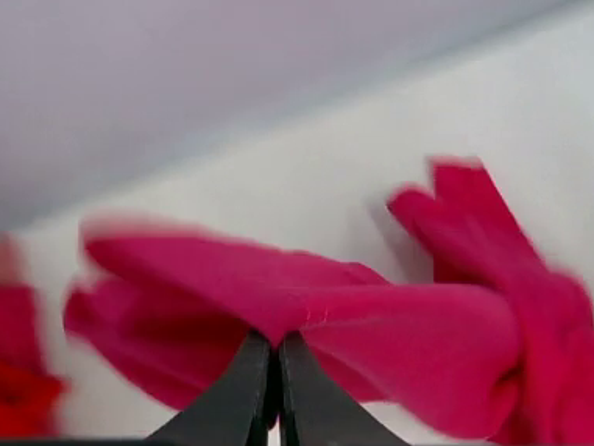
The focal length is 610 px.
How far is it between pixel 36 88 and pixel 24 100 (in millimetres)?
16

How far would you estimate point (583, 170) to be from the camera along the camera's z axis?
60.6cm

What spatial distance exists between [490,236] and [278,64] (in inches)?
9.78

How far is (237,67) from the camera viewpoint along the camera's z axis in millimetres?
539

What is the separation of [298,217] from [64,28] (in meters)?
0.27

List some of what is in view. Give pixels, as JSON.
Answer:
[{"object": "crimson-pink t-shirt", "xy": [409, 334]}]

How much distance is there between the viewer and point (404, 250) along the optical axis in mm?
586

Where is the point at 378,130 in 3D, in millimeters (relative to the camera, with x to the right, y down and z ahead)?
(83, -95, 640)

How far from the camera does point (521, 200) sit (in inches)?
23.53

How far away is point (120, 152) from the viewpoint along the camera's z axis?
0.58 metres

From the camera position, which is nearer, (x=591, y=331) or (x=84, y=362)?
(x=591, y=331)

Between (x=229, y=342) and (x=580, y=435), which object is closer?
(x=229, y=342)

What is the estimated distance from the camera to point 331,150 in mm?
635

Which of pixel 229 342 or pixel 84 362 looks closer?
pixel 229 342

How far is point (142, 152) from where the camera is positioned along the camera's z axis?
0.59m

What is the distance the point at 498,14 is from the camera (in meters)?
0.63

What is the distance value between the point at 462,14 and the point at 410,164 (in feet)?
0.49

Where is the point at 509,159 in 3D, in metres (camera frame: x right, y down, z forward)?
(0.210, -0.062, 0.616)
